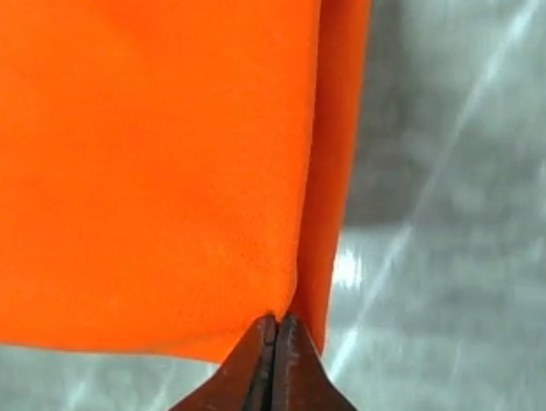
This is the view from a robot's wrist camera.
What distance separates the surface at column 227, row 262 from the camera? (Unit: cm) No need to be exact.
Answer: 20 centimeters.
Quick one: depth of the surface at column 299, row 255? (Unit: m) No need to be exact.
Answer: 0.19 meters, roughly.
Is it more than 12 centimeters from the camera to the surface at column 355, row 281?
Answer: Yes.
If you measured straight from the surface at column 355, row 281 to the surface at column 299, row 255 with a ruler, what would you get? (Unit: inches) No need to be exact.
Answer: It's about 2 inches.
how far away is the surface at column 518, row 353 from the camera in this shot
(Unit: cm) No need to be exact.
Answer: I'd say 21 centimeters.
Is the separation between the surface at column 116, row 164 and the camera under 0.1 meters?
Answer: No.
